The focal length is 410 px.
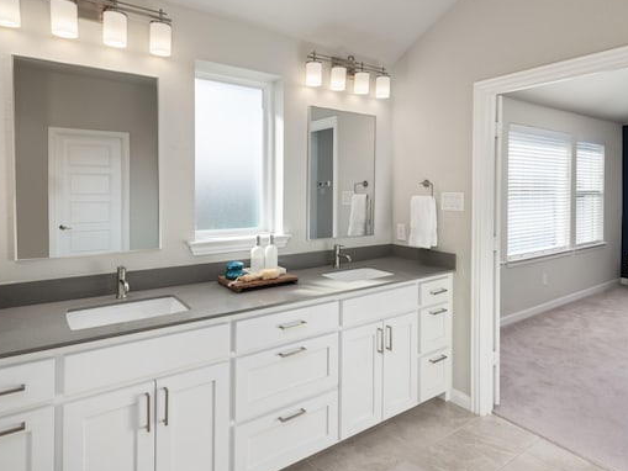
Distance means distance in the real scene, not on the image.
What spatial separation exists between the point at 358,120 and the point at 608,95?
12.3 ft

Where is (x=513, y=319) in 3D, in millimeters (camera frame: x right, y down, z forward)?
(2136, 901, 4540)

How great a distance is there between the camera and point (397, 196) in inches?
125

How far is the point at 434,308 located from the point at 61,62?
2.44 meters

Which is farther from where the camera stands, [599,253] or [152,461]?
[599,253]

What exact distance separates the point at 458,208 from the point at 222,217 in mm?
1518

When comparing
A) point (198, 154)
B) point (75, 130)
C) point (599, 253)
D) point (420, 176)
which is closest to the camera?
point (75, 130)

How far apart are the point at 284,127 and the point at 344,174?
0.58 metres

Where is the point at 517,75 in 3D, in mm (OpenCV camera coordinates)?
(1153, -909, 2373)

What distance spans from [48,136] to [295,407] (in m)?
1.70

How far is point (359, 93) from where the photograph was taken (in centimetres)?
285

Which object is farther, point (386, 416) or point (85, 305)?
point (386, 416)

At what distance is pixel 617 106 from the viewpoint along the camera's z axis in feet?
17.6

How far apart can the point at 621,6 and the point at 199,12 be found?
2060 millimetres

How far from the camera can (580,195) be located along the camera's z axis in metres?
5.45

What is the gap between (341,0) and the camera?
95.4 inches

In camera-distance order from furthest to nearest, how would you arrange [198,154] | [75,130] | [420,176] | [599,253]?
[599,253]
[420,176]
[198,154]
[75,130]

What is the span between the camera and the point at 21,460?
1.33 metres

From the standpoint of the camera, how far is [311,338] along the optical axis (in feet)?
6.68

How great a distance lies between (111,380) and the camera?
1.48m

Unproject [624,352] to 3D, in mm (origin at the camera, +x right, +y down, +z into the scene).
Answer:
(2742, 1026, 3790)

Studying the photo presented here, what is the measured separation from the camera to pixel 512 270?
14.6 ft

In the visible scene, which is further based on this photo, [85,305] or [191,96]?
[191,96]
